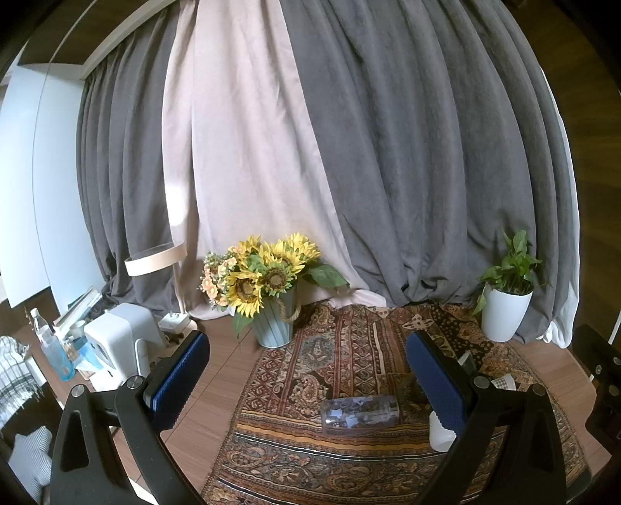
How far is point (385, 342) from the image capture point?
0.56 meters

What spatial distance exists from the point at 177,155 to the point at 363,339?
0.75 m

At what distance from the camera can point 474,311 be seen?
466mm

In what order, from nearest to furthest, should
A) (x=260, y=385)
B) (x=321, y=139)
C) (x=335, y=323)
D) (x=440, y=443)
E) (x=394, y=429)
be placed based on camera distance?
(x=440, y=443)
(x=394, y=429)
(x=260, y=385)
(x=321, y=139)
(x=335, y=323)

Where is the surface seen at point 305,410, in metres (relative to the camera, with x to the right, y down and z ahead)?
(-0.005, 0.278, 0.391)

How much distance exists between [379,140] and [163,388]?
0.58 m

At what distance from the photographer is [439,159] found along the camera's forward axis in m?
0.45

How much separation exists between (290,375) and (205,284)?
0.27 meters

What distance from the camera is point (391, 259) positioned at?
586mm

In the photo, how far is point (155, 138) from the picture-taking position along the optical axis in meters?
0.59

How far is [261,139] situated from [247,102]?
0.392ft

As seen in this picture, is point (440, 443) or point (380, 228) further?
point (380, 228)

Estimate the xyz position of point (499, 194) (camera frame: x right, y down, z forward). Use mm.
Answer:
(468, -169, 422)

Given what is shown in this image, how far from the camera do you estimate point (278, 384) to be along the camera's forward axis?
1.524 ft

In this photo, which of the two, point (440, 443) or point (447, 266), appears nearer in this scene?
point (440, 443)

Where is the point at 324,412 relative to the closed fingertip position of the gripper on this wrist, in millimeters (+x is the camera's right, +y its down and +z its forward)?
(26, 198, 190)

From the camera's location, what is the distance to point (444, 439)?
0.23 meters

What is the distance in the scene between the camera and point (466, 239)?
49.8cm

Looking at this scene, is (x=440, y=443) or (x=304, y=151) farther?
(x=304, y=151)

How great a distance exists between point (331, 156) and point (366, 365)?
1.690 feet

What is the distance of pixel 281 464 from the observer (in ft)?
0.92

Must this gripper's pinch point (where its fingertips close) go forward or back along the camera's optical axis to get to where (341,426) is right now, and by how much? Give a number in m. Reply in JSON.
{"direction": "forward", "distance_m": 0.176}

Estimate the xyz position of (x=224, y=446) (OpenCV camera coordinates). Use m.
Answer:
(-0.147, 0.320, 0.309)

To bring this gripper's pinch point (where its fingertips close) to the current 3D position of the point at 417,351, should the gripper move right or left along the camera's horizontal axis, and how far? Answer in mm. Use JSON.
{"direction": "right", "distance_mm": 49}

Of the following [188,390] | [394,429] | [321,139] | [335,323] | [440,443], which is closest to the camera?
[188,390]

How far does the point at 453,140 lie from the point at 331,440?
643 mm

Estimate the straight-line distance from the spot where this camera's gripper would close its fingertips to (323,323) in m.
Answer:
0.57
